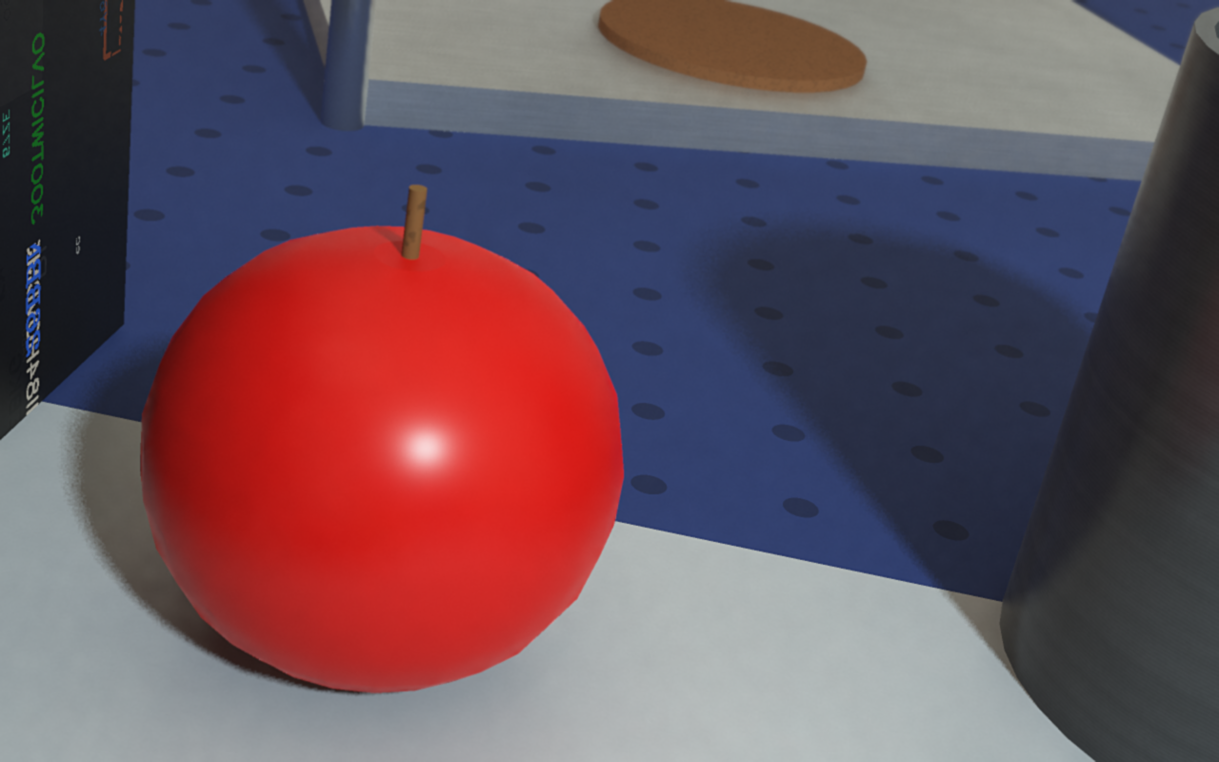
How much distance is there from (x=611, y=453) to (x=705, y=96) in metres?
0.28

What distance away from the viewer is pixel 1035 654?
27.4 cm

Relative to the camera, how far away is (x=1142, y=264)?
0.25 metres

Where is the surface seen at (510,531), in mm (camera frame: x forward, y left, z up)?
(219, 13, -20)

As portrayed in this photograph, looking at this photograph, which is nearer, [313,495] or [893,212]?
[313,495]

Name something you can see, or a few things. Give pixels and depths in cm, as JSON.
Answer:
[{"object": "coaster", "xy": [733, 44], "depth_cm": 54.1}]

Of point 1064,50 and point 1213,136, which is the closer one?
point 1213,136

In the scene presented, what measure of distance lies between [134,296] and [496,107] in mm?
154

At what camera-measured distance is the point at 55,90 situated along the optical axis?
282 mm

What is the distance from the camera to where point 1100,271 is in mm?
460

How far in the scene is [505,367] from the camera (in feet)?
0.72

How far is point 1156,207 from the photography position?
24.8 centimetres

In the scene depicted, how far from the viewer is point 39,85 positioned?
0.903 ft

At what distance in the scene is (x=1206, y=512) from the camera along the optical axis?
0.24 m

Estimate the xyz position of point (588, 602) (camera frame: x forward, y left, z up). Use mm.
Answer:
(278, 4, -37)

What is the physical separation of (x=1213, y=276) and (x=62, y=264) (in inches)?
7.71

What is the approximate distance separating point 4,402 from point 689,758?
13.5 cm

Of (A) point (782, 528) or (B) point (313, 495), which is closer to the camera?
(B) point (313, 495)
